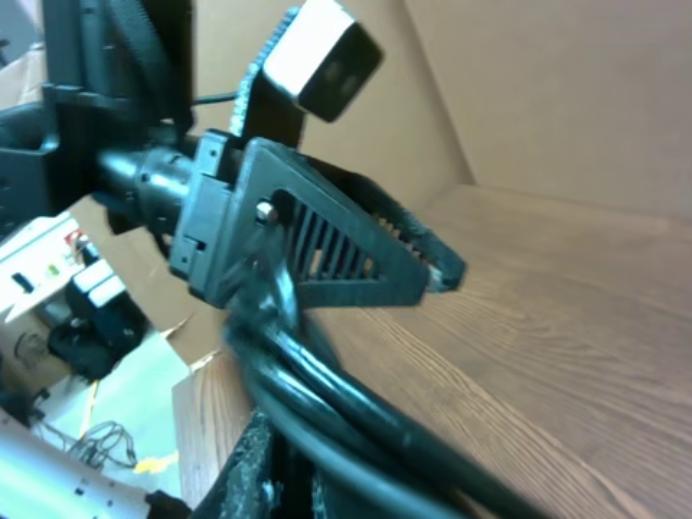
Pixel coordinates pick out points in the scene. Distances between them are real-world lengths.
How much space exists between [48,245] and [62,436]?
1427 millimetres

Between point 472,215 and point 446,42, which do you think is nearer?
point 446,42

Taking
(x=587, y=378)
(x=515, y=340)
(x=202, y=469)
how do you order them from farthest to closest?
(x=202, y=469) > (x=515, y=340) > (x=587, y=378)

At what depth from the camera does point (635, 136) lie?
672mm

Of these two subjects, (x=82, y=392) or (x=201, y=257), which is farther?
(x=82, y=392)

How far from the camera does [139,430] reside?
2585 mm

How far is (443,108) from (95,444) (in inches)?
107.05

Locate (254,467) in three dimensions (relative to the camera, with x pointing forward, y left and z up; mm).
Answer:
(65, 13, -29)

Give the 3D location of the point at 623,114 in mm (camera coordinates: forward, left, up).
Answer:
(667, -377, 198)

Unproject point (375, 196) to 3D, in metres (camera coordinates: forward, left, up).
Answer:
(0.249, -0.015, 0.033)

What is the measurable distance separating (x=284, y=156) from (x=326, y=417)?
0.111m

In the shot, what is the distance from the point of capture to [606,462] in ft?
1.507

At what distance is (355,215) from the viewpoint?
0.164 meters

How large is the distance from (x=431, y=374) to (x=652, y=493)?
28.0 cm

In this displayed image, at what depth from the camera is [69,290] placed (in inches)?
54.24

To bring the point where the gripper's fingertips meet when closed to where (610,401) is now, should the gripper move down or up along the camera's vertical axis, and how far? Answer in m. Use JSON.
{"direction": "down", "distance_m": 0.113}

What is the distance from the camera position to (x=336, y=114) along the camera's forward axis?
224mm

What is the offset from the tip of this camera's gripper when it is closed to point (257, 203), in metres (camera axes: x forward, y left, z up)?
(0.074, 0.024, 0.055)

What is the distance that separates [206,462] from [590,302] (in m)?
0.601

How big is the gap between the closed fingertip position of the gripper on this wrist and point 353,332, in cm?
74.3

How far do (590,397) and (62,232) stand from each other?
3.795m

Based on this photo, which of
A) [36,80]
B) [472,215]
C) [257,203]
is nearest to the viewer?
[257,203]

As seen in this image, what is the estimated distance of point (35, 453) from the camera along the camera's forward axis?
376mm

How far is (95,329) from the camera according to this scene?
3.423 meters

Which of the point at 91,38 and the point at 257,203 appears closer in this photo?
the point at 257,203

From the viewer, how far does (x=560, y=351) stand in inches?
23.30

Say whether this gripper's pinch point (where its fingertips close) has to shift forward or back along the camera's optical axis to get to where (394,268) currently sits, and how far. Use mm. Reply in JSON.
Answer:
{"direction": "forward", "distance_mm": 70}
